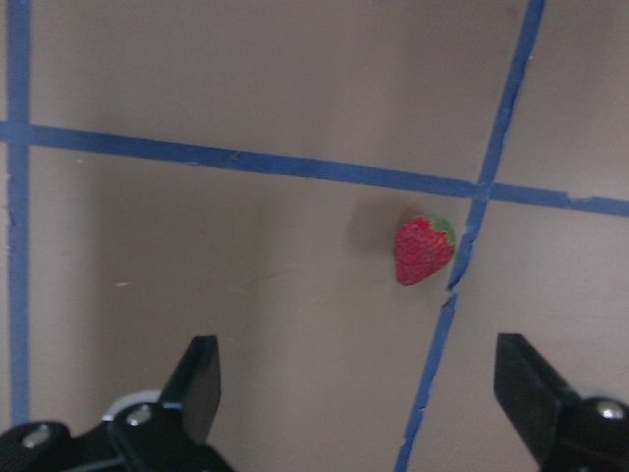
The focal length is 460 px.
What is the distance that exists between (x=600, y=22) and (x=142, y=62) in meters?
0.231

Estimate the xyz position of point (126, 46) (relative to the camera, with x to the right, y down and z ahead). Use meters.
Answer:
(-0.088, -0.085, 0.207)

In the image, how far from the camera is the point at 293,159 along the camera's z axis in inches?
9.23

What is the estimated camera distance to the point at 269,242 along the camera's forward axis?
24.6cm

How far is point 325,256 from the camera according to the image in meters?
0.254

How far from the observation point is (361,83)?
0.747 feet

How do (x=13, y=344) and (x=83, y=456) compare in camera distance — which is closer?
(x=83, y=456)

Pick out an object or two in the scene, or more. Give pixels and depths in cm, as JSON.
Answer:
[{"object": "tape crossing", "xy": [482, 192], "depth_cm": 25.7}]

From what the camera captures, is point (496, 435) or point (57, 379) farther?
point (496, 435)

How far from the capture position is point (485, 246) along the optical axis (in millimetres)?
269

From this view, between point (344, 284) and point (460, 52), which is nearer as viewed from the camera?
point (460, 52)

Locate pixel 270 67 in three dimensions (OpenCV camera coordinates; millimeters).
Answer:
(-24, -80, 219)

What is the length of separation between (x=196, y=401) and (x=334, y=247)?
0.144m

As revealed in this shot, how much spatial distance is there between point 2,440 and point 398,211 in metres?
0.200

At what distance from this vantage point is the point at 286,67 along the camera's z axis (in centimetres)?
22.0

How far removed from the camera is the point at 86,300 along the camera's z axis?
24.1 cm

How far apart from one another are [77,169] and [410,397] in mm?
233

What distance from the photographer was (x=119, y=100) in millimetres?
213
